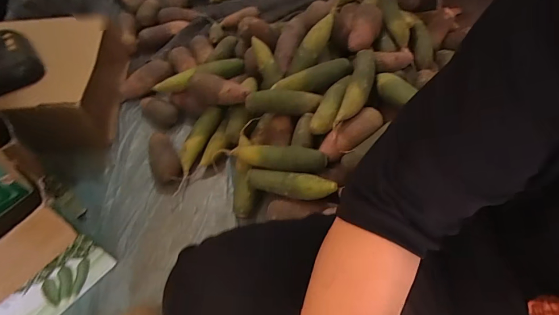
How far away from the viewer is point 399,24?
3.145 ft

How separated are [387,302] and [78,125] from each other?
0.891 meters

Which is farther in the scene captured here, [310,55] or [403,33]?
[403,33]

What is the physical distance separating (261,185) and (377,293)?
0.540 metres

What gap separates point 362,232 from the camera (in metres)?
0.236

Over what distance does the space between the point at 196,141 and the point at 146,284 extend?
34.9 centimetres

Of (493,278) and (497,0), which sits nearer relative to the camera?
(497,0)

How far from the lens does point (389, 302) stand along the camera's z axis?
0.736ft

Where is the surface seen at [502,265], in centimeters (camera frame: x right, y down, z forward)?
(17.6, 8.5, 27.0)

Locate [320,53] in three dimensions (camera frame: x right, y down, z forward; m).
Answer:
(0.103, -0.264, 0.872)

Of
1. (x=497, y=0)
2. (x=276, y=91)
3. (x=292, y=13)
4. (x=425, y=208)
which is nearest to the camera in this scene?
(x=497, y=0)

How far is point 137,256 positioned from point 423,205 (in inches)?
26.42

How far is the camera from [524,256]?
0.242 meters

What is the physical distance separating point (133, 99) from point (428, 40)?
0.888 metres

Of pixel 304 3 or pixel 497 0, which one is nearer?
pixel 497 0

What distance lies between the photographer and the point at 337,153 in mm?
754

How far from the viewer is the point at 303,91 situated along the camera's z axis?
83.4 centimetres

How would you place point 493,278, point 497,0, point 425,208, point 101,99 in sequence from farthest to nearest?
point 101,99, point 493,278, point 425,208, point 497,0

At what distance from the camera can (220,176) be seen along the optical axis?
0.868m

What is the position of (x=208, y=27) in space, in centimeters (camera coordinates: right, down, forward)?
(-24.8, -45.5, 120.0)

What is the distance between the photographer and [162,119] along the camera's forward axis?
37.91 inches

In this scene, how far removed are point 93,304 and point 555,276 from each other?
79.2 cm

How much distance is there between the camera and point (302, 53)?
86.0cm
